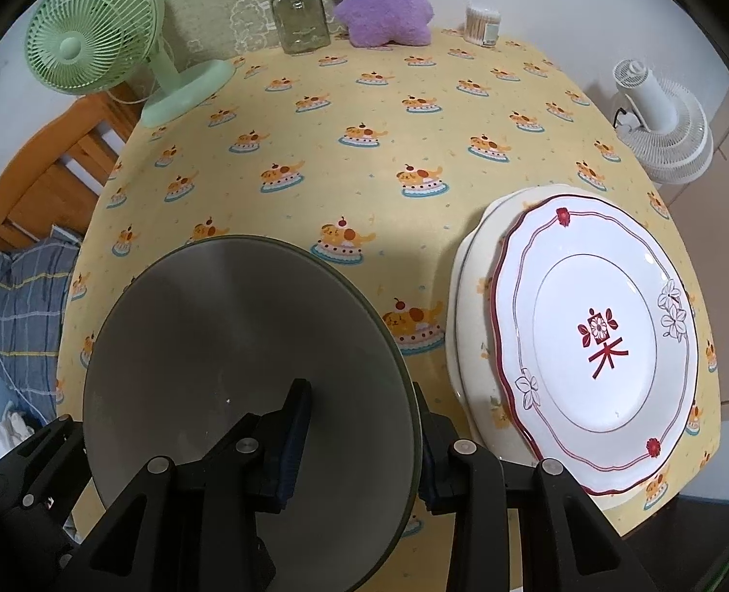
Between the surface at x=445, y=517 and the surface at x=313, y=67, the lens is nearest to the surface at x=445, y=517.
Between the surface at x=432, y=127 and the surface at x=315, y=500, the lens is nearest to the surface at x=315, y=500.
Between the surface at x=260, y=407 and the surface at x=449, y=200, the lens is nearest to the surface at x=260, y=407.
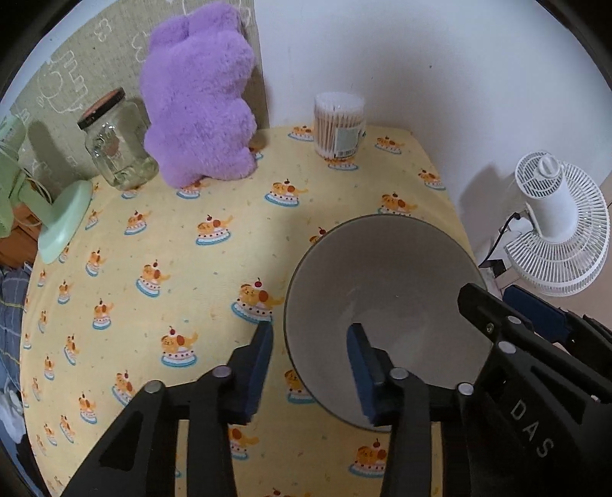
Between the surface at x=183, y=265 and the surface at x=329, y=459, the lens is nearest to the surface at x=329, y=459.
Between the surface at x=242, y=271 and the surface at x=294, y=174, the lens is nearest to the surface at x=242, y=271.
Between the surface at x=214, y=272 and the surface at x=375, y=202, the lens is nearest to the surface at x=214, y=272.
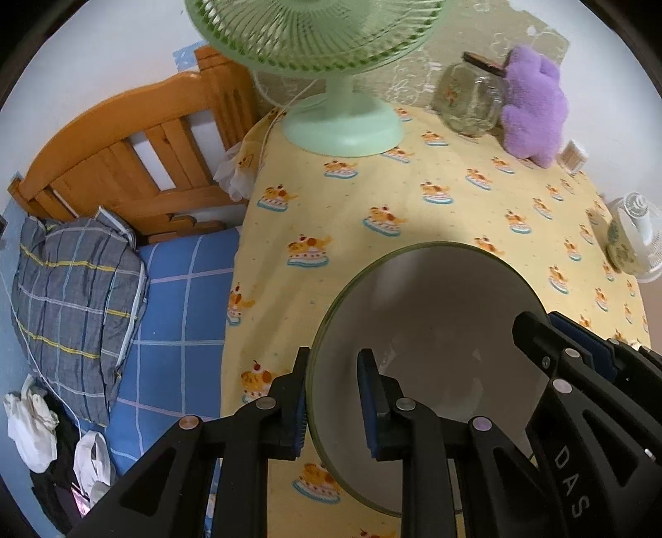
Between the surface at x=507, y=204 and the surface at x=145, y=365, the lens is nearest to the surface at x=507, y=204.
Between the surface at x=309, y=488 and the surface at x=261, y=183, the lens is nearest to the surface at x=309, y=488.
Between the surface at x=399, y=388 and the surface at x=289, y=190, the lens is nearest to the surface at x=399, y=388.
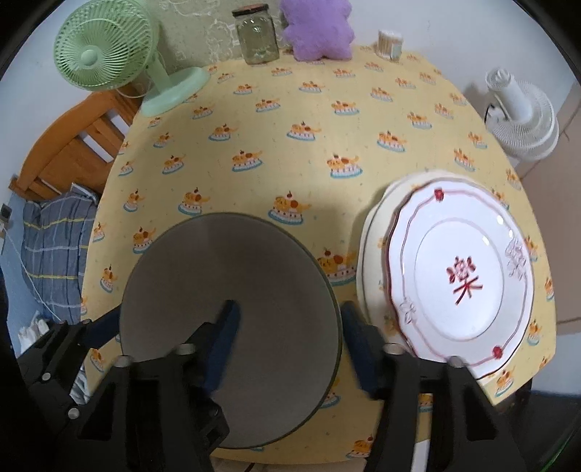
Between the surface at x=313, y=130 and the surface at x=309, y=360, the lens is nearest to the surface at x=309, y=360.
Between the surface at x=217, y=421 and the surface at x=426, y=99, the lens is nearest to the surface at x=217, y=421.
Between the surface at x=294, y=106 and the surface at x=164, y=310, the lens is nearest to the surface at x=164, y=310.
